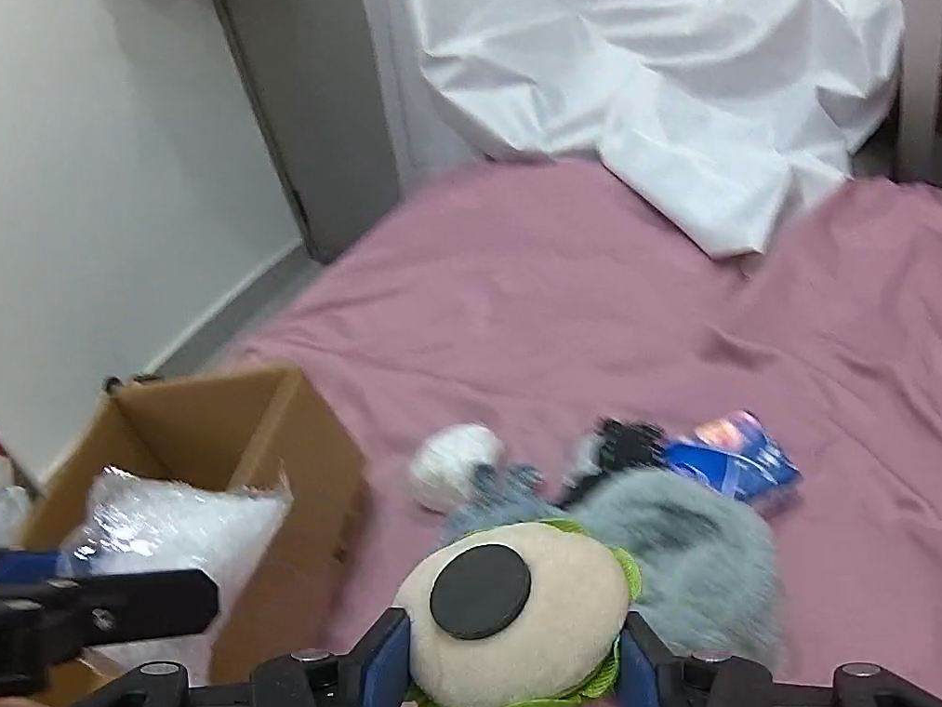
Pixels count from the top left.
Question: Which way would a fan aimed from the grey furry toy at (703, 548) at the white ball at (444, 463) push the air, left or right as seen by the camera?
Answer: left

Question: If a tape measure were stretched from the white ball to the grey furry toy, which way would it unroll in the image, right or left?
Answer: right

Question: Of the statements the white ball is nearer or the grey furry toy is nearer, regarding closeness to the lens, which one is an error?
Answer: the white ball is nearer

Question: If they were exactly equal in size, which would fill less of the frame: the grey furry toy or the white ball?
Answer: the white ball

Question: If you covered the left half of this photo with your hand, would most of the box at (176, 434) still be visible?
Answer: no

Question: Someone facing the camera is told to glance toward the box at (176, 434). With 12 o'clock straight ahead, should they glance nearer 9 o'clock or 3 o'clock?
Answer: 3 o'clock

